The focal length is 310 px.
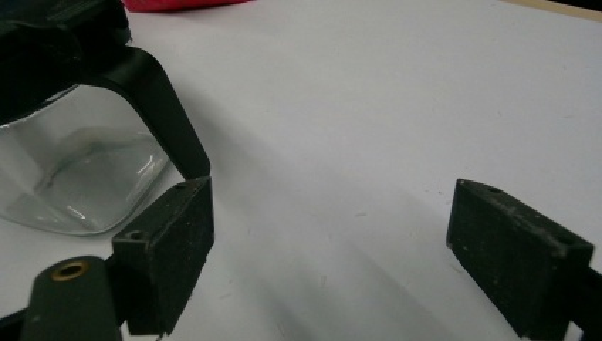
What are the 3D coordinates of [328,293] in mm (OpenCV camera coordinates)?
(11, 49, 122)

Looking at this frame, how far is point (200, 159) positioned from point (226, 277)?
53 millimetres

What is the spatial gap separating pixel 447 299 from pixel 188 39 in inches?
11.02

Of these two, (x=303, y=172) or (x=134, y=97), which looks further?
(x=303, y=172)

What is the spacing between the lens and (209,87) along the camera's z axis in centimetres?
22.3

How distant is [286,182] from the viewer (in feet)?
0.526

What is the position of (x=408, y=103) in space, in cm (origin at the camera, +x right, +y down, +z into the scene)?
(7.0, -4.3, 19.9)

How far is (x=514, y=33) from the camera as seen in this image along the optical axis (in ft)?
0.835

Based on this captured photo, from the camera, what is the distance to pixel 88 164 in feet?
0.579

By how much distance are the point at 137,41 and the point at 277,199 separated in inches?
9.03

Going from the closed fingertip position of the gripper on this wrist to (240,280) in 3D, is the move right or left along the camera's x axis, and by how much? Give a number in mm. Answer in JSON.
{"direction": "left", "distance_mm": 34}

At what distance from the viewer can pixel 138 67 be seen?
109mm

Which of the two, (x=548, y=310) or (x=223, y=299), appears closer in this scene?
(x=548, y=310)

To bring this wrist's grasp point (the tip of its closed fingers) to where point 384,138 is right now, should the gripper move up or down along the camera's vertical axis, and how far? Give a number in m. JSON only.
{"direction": "up", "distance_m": 0.025}

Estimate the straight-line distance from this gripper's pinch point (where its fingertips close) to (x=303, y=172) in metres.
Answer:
0.052

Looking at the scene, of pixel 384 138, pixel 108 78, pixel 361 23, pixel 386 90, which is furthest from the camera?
pixel 361 23

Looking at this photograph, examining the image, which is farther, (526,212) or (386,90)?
(386,90)

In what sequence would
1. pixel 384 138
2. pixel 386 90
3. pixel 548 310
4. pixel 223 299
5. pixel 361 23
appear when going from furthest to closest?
1. pixel 361 23
2. pixel 386 90
3. pixel 384 138
4. pixel 223 299
5. pixel 548 310

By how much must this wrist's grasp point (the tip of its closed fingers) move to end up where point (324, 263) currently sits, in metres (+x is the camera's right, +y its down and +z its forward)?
(0.001, 0.033, 0.018)

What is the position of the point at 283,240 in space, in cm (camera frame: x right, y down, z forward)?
(-0.8, 3.2, 13.8)

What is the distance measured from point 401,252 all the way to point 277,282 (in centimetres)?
5.4

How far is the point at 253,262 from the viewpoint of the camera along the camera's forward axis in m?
0.132

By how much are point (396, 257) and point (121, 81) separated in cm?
12.4

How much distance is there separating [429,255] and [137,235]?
0.112 m

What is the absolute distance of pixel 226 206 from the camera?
15.2 cm

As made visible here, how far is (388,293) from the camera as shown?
12.0 centimetres

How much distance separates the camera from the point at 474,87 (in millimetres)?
207
